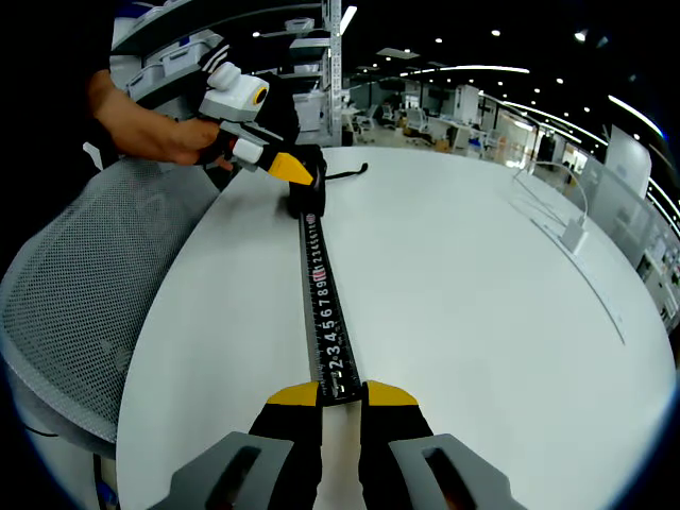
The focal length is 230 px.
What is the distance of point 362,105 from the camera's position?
4.384 m

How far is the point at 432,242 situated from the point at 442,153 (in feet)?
1.888

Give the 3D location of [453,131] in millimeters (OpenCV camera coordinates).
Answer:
(2213, -2799, 3510)

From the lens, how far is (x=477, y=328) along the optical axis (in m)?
0.155

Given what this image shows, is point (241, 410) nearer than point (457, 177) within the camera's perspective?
Yes

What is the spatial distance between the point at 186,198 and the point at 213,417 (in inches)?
12.78

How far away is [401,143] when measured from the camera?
3.502 meters

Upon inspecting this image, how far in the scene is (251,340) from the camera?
0.489 ft

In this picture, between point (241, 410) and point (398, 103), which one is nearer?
point (241, 410)

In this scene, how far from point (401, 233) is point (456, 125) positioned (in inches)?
189.42

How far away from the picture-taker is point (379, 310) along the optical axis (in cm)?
17.1

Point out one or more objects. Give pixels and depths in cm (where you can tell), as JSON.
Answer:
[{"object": "case", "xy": [308, 199], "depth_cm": 25.5}, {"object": "blade", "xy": [321, 308], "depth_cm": 15.6}, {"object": "grey mesh chair", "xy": [74, 319]}]

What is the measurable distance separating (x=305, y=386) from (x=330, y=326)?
0.054 metres

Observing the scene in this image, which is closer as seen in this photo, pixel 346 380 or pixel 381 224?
pixel 346 380

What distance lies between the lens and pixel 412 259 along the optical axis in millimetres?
217

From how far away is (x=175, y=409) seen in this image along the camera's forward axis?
10.0cm

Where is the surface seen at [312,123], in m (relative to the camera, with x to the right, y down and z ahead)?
(-0.165, -0.799, 1.036)

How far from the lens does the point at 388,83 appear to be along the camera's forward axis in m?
4.048
